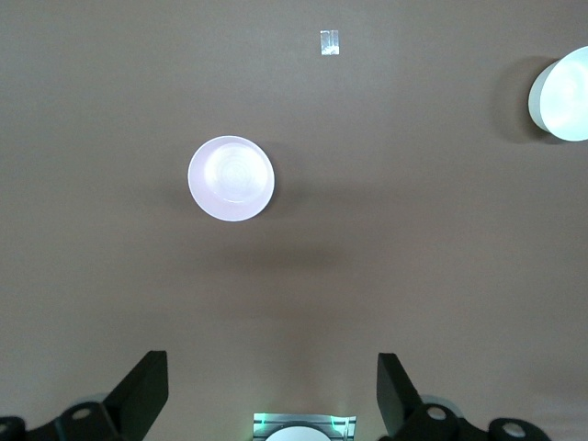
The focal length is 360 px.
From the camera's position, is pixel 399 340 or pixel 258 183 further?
pixel 399 340

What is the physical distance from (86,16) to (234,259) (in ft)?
1.288

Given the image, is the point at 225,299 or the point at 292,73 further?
the point at 225,299

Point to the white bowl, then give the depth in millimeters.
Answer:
(559, 96), 465 millimeters

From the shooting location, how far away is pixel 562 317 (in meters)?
0.619

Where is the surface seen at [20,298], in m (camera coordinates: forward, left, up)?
(0.594, 0.465, -0.124)

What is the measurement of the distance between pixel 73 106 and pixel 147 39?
5.61 inches

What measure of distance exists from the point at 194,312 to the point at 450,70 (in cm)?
54.8

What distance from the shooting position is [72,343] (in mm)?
623

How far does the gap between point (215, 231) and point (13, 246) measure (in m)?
0.326

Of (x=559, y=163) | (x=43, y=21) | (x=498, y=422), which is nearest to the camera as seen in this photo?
(x=498, y=422)

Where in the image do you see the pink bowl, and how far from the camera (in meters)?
(231, 179), 0.533 meters

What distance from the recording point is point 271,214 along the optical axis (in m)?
0.557

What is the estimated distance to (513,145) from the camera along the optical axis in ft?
1.735

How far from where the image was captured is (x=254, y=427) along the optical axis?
684 millimetres

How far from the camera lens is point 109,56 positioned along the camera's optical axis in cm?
48.1

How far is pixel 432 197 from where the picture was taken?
55.2 centimetres

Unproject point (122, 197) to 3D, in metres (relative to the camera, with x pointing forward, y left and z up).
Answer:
(0.544, 0.268, 0.041)

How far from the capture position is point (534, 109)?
49.2 cm
